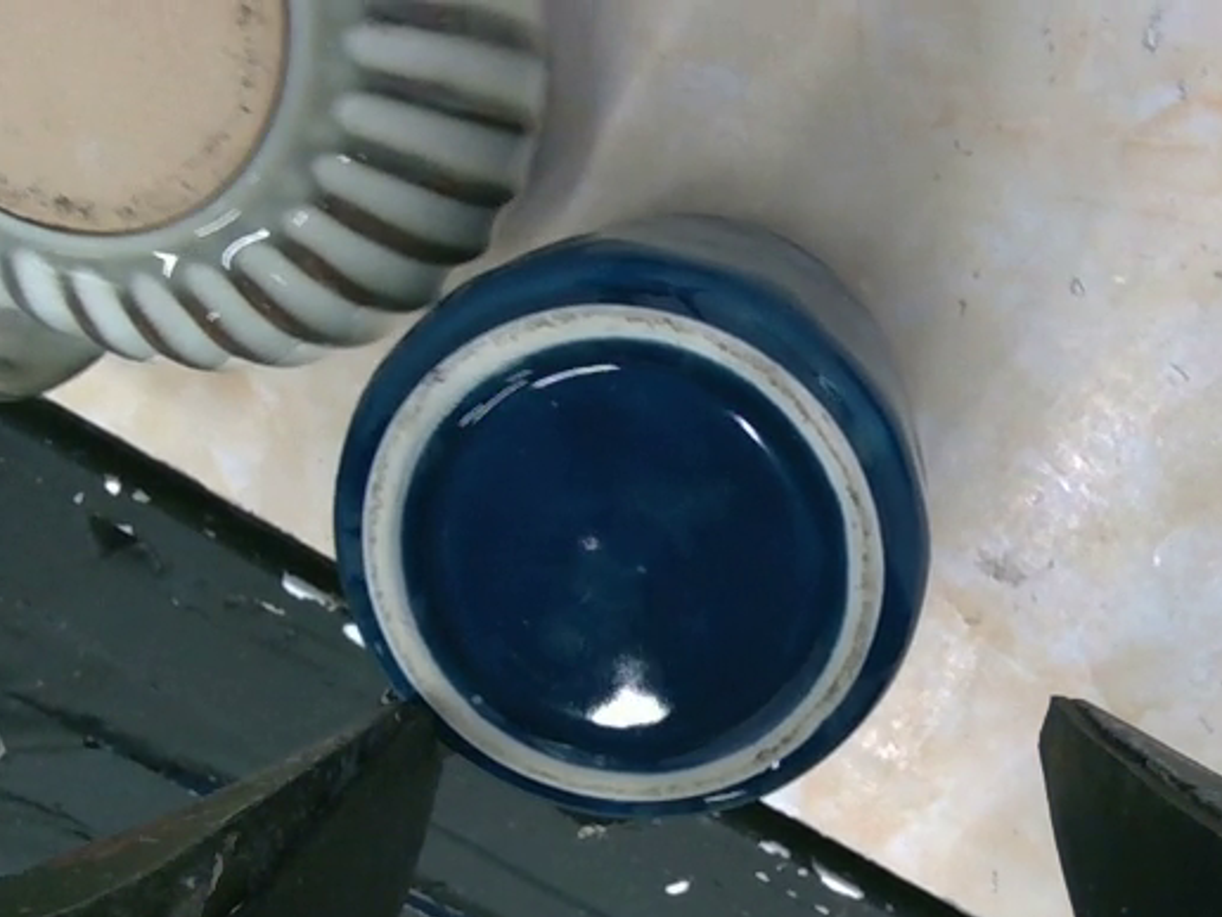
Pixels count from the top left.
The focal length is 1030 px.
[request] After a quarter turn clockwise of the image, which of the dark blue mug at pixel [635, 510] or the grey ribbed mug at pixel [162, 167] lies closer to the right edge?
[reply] the grey ribbed mug
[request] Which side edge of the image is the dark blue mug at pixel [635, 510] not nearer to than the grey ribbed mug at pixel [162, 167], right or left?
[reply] left
